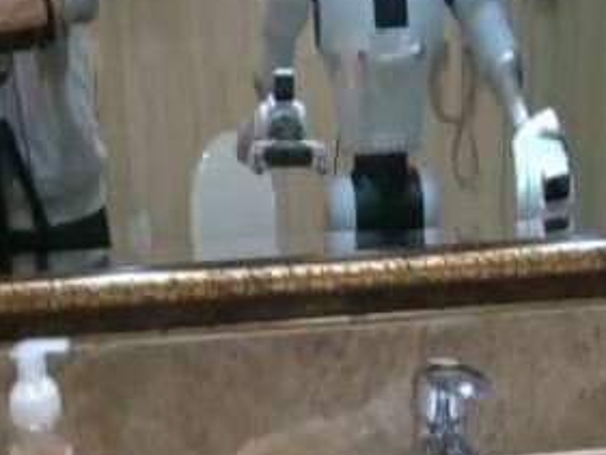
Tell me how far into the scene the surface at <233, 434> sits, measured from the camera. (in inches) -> 21.9 in
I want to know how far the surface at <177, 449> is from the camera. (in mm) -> 566 mm
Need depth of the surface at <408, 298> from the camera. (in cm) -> 56.6 cm
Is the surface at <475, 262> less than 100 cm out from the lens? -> Yes
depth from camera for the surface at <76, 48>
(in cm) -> 118.4 cm
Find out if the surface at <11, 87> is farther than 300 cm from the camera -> No
